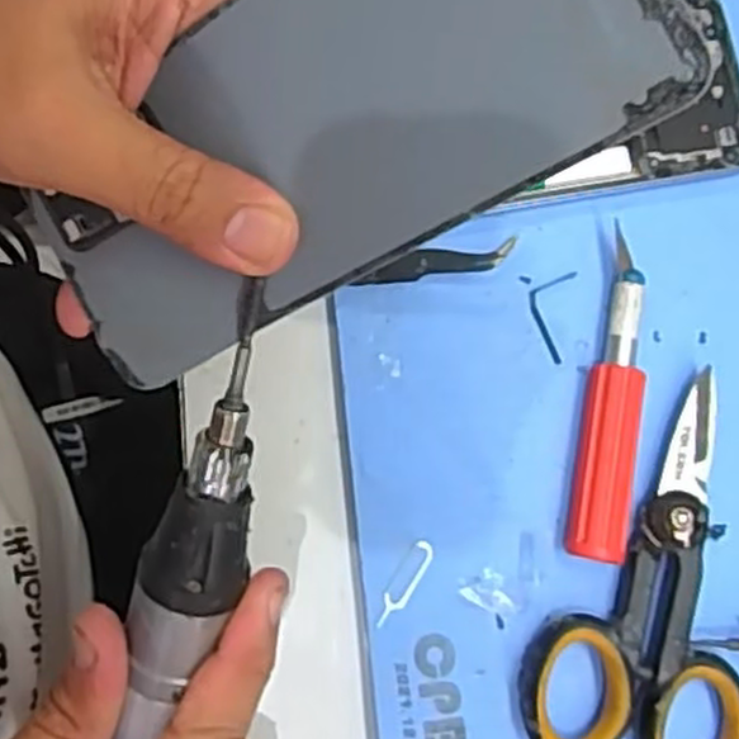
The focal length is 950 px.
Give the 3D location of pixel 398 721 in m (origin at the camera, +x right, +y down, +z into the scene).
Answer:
(0.008, 0.118, 0.335)

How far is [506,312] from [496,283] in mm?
12

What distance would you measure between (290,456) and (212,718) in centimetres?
10.9

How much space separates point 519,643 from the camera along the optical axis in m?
0.342

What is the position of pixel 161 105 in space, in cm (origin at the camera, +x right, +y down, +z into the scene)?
(-5.3, -6.7, 23.0)

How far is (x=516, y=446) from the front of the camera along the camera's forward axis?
35.3 centimetres

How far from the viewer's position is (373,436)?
0.348 metres

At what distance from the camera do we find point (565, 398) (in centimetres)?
35.7

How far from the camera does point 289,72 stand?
8.59 inches

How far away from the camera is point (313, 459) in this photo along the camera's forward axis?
1.153 feet

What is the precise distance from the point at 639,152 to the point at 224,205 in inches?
7.77

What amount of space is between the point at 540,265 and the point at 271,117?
0.163m

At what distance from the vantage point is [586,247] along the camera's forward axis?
1.190ft

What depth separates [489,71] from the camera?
0.202 m

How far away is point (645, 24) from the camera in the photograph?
0.188m

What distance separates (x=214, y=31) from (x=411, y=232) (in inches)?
2.67

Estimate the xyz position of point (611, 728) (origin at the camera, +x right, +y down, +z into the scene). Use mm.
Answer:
(78, 116, 331)
